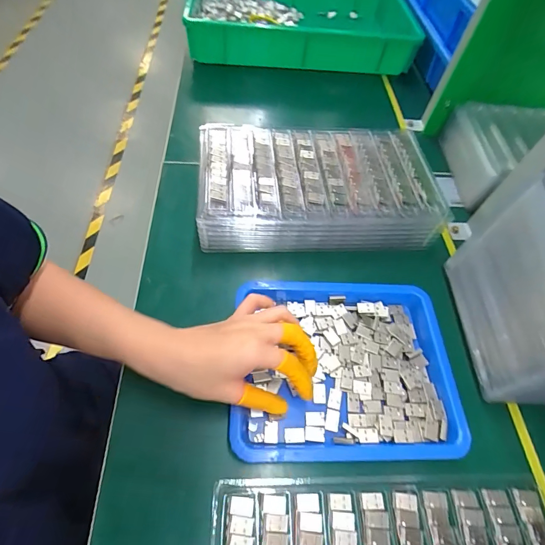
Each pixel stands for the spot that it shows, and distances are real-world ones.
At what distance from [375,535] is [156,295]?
311 millimetres

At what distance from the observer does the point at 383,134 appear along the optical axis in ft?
1.558

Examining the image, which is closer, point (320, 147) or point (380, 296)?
point (380, 296)

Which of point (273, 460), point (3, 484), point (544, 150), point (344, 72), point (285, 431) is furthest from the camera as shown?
point (344, 72)

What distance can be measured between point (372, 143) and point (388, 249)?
14.8cm

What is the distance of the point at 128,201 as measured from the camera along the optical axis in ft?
5.638

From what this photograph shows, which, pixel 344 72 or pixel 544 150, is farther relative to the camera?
pixel 344 72

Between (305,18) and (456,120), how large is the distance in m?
0.517

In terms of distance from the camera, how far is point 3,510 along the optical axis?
0.196 m

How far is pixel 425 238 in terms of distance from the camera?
0.431 meters

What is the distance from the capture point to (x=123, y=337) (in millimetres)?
287

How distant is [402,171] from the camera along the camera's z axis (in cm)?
43.8

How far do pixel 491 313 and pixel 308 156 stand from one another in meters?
0.283

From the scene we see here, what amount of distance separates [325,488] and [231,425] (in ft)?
0.325

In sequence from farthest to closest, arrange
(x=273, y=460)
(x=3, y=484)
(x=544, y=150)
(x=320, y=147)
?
(x=320, y=147) > (x=544, y=150) > (x=273, y=460) > (x=3, y=484)

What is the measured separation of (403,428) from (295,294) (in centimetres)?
16.8

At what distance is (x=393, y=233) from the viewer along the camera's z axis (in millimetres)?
419

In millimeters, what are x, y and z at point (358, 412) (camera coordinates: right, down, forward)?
(83, 135, 326)

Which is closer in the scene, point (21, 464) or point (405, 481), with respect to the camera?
point (21, 464)

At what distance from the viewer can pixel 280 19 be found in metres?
0.776

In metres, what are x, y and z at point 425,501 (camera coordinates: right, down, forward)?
(0.133, 0.199, 0.292)

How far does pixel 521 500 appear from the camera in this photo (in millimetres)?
297

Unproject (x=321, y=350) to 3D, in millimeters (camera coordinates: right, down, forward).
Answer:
(51, 81, 352)
